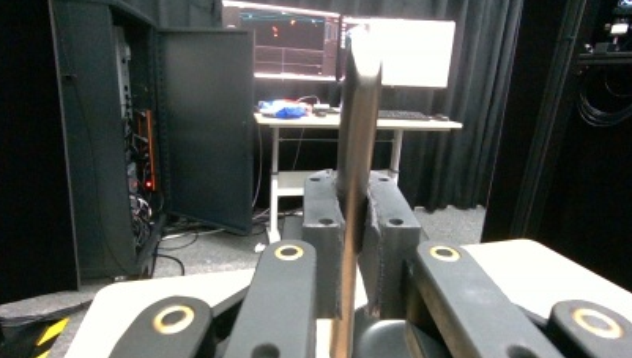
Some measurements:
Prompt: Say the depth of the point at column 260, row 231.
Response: 202.9 cm

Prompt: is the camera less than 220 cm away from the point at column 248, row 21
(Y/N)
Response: Y

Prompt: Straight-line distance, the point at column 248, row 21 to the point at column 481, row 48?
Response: 155.1 cm

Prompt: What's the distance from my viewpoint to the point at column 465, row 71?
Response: 226.3 cm

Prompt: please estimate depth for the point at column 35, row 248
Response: 111.4 cm

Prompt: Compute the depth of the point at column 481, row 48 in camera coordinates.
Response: 225.2 cm

